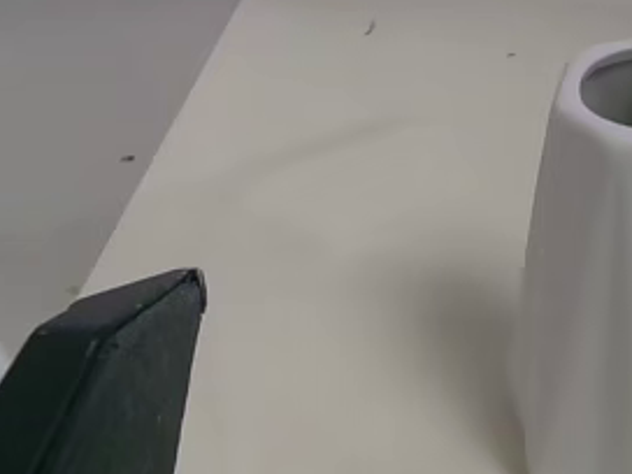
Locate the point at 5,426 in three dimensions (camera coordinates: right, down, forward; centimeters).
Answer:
(-2.3, 1.4, 7.1)

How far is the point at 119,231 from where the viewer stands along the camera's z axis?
0.436m

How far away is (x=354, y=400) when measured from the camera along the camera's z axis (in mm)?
340

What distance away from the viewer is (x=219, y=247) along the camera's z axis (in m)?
0.414

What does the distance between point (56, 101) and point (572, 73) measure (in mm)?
370

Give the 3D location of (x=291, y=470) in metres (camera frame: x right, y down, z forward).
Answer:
(-0.008, 0.083, 0.327)

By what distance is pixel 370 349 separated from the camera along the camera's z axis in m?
0.354

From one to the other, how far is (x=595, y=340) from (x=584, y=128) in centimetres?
6.1

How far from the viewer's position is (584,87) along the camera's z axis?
21.5 centimetres

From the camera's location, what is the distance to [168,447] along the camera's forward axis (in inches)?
3.59

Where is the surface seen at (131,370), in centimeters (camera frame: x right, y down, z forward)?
(-1.6, 1.2, 8.3)

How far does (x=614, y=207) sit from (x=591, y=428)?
8.0 centimetres

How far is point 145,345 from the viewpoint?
0.087m

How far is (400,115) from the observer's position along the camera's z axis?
1.487ft

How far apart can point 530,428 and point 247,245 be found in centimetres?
17.4

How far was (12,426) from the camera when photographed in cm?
7.1

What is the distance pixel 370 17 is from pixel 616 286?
33.1 cm
